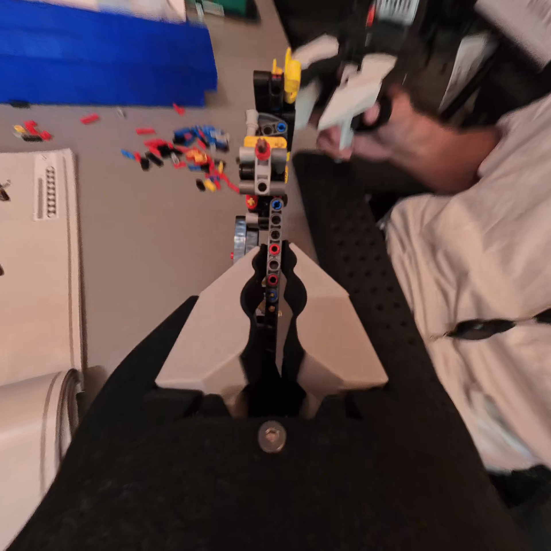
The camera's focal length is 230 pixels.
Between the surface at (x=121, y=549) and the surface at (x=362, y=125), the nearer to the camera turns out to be the surface at (x=121, y=549).
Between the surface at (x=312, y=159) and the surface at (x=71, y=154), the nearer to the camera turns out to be the surface at (x=71, y=154).
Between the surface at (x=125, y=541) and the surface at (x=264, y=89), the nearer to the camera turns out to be the surface at (x=125, y=541).
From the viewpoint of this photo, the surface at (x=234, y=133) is 14.5 inches away.
